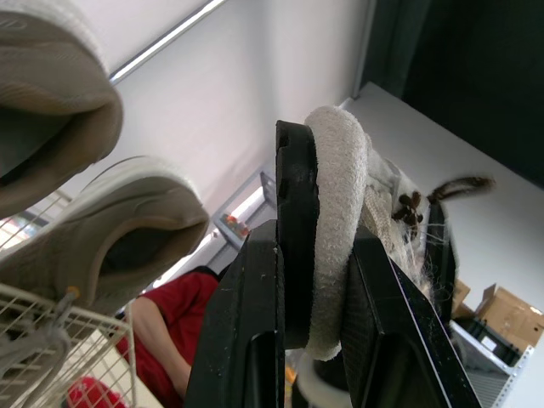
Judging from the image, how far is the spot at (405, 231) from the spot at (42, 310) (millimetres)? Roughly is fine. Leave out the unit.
198

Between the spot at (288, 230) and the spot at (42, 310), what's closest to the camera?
spot at (288, 230)

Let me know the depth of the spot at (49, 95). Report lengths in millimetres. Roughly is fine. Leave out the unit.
136

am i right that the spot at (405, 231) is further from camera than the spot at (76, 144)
No

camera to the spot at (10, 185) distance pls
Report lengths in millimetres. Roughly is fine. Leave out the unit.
161

